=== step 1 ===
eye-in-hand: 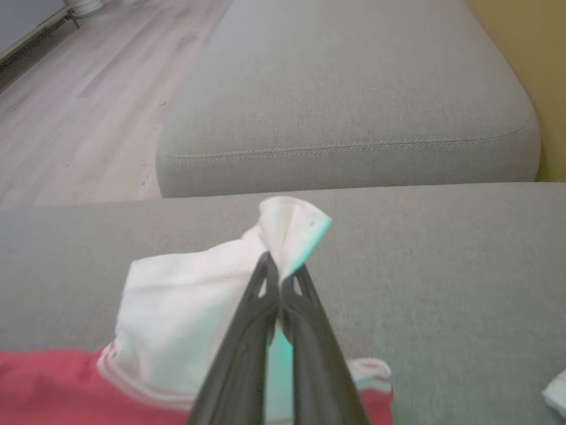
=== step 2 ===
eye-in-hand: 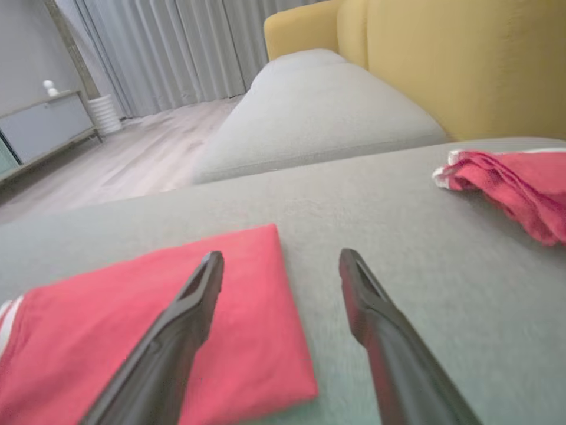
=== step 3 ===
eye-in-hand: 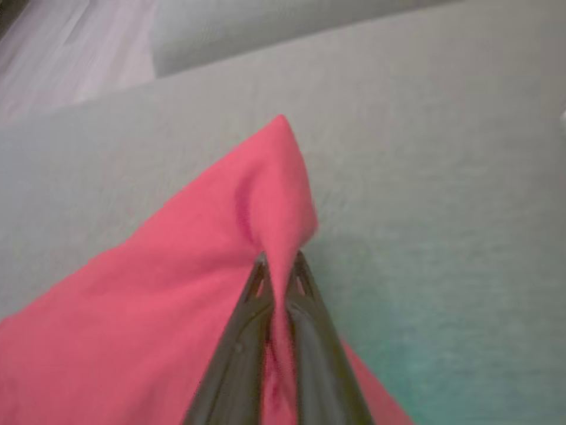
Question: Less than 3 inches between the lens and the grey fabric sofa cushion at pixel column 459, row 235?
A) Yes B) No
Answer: B)

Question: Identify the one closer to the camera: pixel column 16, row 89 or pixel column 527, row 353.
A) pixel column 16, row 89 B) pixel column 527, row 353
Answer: B)

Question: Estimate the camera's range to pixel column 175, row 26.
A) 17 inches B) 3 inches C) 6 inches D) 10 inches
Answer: A)

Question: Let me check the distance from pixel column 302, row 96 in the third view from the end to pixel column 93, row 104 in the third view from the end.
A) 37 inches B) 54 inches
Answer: B)

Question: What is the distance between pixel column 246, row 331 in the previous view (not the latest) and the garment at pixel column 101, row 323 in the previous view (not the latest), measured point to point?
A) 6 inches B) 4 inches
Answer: B)

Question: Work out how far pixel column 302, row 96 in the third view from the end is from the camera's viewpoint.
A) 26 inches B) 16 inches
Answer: B)

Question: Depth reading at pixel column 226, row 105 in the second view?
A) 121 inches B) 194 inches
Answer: A)

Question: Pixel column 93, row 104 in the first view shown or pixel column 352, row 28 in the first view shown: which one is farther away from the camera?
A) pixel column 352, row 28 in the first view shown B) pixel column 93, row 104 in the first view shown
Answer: B)

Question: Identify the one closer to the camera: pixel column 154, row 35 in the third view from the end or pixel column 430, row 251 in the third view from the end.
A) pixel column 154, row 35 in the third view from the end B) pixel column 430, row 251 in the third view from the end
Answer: B)

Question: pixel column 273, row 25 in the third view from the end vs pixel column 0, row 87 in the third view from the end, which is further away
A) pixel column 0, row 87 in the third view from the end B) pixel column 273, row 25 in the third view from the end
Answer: A)

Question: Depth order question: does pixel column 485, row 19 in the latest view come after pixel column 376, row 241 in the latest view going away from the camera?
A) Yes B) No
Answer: A)

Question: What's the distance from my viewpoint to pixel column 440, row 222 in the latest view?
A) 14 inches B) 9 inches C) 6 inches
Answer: C)

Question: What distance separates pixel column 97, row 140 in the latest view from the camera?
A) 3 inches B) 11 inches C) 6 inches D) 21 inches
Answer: B)

